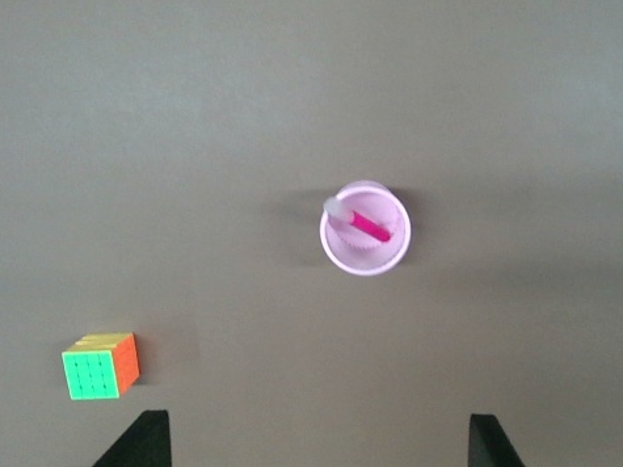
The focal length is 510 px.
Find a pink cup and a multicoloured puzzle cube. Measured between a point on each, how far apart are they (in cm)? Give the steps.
Pink cup: pixel (354, 252), depth ≈ 57.9 cm
Multicoloured puzzle cube: pixel (101, 364), depth ≈ 58.3 cm
Difference in the image plane ≈ 31.9 cm
Depth difference = 58.3 − 57.9 = 0.4 cm
Total distance = √(difference in the image plane² + depth difference²) = √(31.9² + 0.4²) = 31.9 cm
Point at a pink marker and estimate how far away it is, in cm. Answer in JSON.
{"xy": [335, 206], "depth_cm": 49.3}
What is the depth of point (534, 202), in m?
0.593
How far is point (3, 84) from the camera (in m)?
0.574
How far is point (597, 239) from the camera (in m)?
0.601
